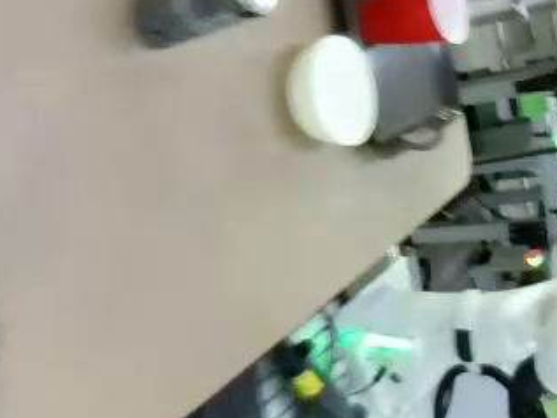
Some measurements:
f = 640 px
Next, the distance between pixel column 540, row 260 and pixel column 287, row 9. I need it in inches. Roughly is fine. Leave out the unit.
97
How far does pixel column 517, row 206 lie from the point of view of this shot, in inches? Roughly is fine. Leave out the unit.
94
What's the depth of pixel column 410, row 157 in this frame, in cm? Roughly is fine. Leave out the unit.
85
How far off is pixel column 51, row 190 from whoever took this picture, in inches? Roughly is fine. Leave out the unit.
17
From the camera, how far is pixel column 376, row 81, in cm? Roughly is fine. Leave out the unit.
78
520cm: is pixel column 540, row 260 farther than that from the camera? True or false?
false
